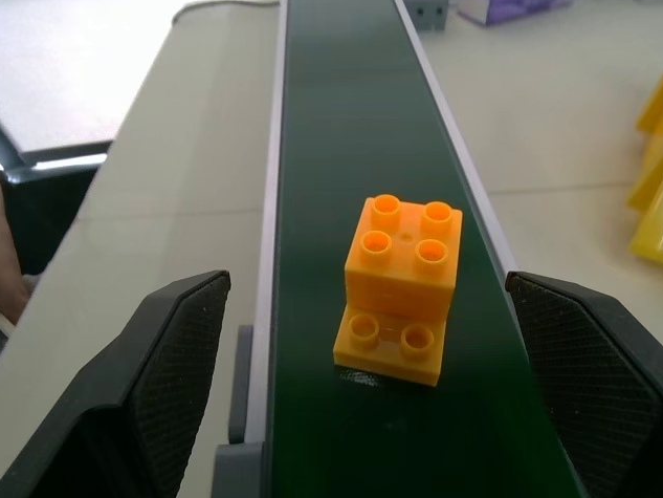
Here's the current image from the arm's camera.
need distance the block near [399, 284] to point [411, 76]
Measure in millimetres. 176 mm
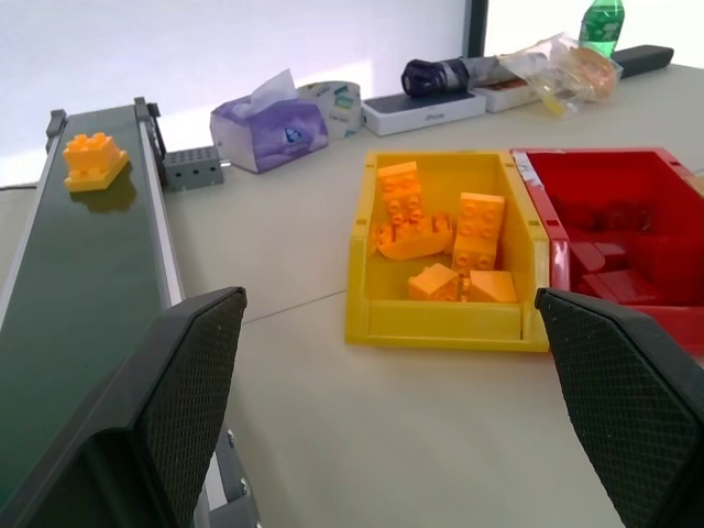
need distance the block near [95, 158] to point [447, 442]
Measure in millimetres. 355 mm
